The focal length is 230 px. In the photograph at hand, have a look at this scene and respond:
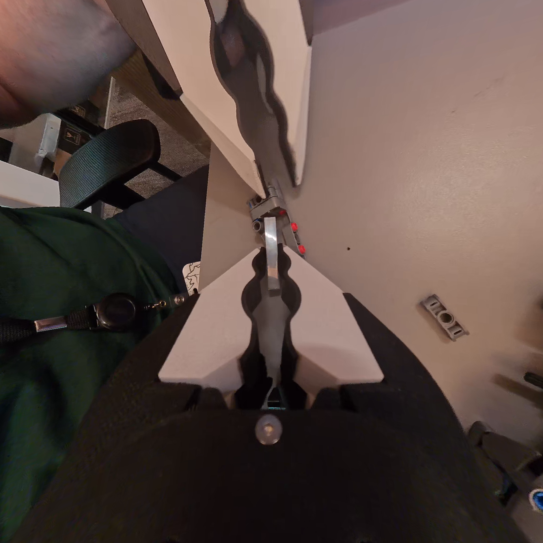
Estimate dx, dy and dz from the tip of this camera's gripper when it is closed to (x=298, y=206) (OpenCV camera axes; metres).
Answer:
(0.018, -0.029, 0.002)

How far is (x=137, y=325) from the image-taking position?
0.196 meters

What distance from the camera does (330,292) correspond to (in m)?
0.096

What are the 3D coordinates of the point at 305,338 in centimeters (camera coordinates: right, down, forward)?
(1.1, 2.2, 7.5)

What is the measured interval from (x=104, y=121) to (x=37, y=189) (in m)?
0.676

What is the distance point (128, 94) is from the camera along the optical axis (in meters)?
1.447

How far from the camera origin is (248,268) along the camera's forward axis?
109mm

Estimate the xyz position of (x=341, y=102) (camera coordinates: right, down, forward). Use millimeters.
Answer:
(46, -110, 149)

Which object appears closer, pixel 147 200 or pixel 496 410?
pixel 496 410

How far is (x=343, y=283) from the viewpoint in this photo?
0.139 meters

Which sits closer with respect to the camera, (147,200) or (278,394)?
(278,394)

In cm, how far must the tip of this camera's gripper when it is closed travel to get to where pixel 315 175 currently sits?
5.7

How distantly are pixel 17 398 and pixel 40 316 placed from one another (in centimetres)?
5.2

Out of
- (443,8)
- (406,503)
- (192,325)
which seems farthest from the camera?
(443,8)

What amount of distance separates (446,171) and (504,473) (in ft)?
0.444

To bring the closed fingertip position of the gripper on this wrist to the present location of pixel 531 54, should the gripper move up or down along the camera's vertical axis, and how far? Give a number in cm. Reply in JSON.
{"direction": "up", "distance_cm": 9.3}

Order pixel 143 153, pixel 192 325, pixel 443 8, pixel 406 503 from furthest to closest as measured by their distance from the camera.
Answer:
1. pixel 143 153
2. pixel 443 8
3. pixel 192 325
4. pixel 406 503

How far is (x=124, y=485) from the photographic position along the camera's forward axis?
41 millimetres

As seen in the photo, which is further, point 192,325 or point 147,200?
point 147,200

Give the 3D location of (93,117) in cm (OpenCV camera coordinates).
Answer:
(-119.3, -103.1, 152.5)

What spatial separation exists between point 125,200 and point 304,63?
1.404ft

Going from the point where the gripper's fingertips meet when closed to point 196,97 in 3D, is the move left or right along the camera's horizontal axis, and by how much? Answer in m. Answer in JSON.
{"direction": "left", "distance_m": 0.037}

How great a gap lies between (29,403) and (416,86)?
0.302 metres

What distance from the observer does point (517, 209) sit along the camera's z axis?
0.362 ft

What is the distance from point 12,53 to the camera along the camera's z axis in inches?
7.93

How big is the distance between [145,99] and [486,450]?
0.793 meters

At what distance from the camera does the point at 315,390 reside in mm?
71
